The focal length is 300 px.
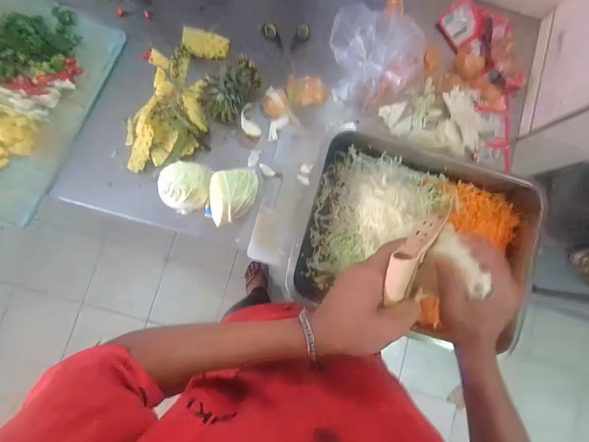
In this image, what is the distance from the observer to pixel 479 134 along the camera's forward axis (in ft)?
2.082

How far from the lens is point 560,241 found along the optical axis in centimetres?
95.6

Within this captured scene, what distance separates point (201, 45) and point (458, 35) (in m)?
0.553

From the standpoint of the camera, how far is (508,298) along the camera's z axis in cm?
32.8

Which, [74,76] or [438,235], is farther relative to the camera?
[74,76]

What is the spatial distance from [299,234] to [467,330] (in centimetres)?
28.3

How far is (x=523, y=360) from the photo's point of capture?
5.819ft

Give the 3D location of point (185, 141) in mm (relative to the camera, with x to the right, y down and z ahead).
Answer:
(-208, -153, 572)

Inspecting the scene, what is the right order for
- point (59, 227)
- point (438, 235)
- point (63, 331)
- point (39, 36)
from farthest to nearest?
point (63, 331), point (59, 227), point (39, 36), point (438, 235)

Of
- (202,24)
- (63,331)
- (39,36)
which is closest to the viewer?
(39,36)

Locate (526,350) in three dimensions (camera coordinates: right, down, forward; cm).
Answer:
(138.1, 77.4, 178.1)

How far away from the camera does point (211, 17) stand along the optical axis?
0.652 meters

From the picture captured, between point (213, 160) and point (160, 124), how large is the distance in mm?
115

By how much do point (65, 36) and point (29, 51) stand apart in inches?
2.80

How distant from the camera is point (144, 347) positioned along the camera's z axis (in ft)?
1.040

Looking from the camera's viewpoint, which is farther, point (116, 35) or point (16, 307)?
point (16, 307)

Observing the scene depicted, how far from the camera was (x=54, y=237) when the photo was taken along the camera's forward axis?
58.84 inches

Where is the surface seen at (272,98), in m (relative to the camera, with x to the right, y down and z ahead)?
(-0.045, -0.249, 0.607)

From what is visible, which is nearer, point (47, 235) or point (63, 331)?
point (47, 235)

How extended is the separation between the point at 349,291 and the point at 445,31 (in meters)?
0.657

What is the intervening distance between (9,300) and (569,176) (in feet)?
7.868

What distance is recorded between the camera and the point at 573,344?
5.418ft

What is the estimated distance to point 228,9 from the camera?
663 millimetres
